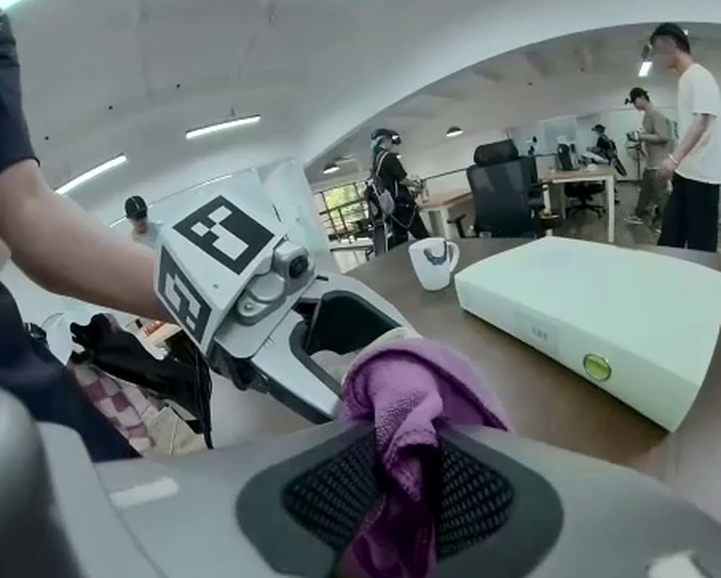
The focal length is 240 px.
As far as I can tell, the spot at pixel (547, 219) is 161.2 cm from the camera.
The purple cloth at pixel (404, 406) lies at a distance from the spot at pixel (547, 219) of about 225.9 cm.
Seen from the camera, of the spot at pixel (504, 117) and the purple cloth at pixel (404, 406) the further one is the spot at pixel (504, 117).
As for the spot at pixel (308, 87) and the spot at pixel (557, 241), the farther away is the spot at pixel (308, 87).
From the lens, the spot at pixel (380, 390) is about 9.7 cm away.
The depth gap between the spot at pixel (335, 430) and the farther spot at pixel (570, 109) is 262.0 cm.
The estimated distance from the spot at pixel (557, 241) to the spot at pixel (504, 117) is 520.0 cm.
